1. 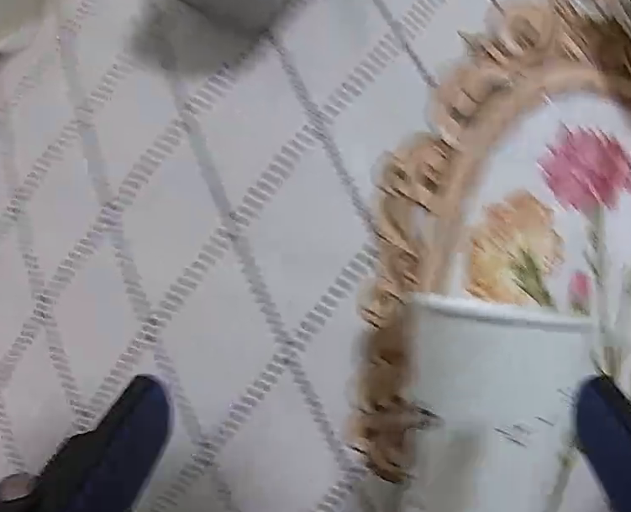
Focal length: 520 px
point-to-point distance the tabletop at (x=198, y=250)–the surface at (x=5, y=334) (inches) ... 5.1
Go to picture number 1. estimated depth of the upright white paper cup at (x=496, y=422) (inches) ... 6.0
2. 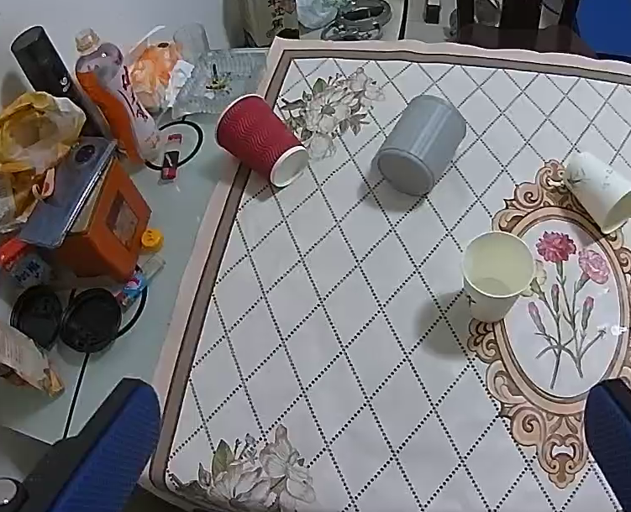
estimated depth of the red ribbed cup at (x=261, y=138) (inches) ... 25.0
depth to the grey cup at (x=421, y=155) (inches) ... 22.8
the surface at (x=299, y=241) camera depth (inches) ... 24.8
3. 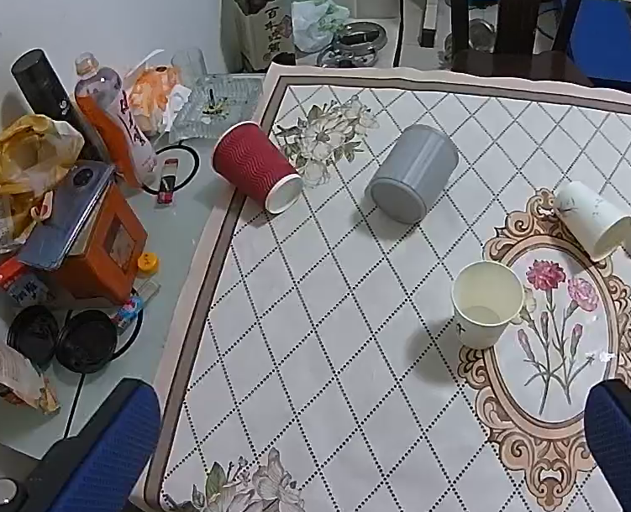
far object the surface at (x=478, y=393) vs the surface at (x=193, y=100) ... surface at (x=193, y=100)
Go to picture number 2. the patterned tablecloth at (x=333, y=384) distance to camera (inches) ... 21.0
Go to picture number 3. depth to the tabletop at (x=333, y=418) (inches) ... 20.9
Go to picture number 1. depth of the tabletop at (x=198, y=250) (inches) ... 9.5
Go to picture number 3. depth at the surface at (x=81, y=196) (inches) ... 23.0
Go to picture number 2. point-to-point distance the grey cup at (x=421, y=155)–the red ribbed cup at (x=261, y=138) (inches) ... 7.9
